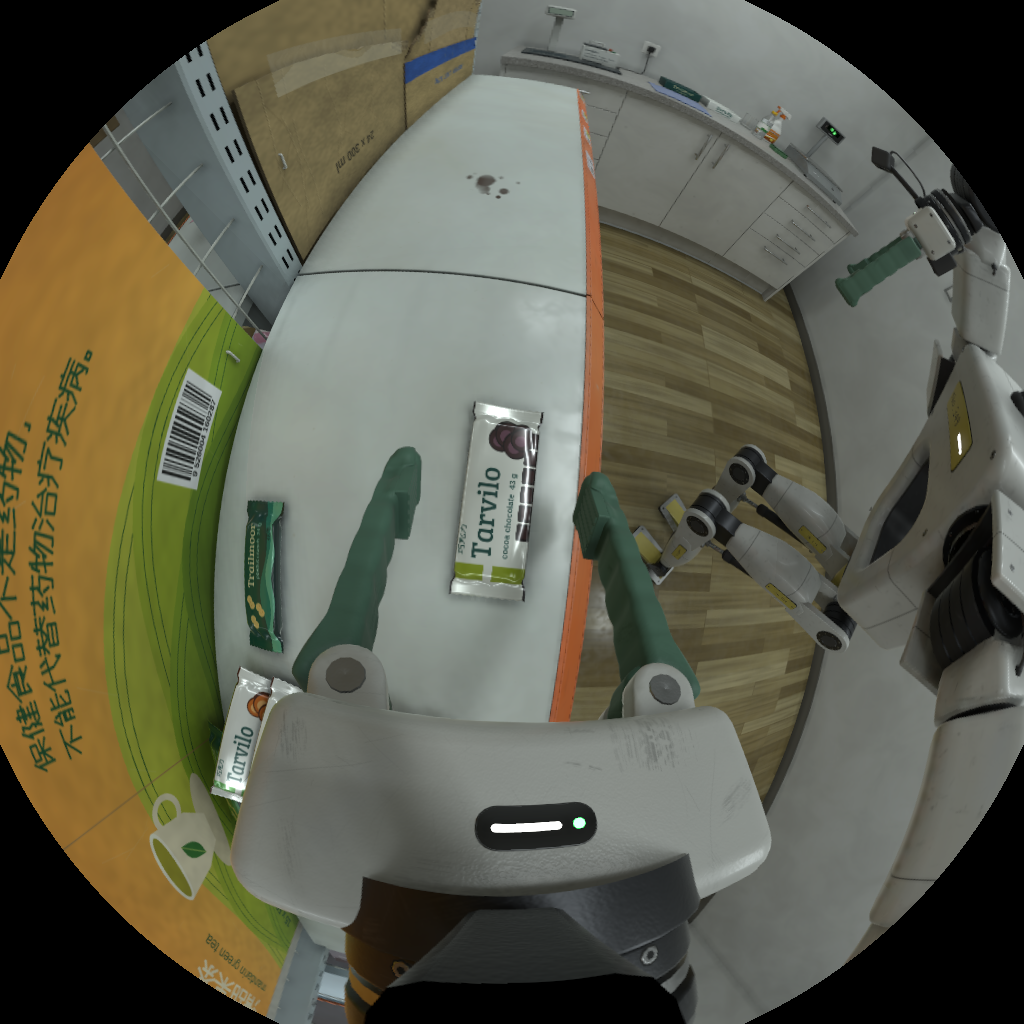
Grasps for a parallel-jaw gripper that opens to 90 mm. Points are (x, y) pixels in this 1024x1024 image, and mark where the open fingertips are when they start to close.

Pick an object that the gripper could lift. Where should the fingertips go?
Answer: [[241, 573], [294, 580]]

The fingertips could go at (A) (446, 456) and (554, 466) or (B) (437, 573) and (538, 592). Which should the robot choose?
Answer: A

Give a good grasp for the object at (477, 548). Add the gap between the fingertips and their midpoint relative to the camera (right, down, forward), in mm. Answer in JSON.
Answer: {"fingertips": [[446, 493], [547, 505]], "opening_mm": 68, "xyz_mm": [-10, -8, 223]}

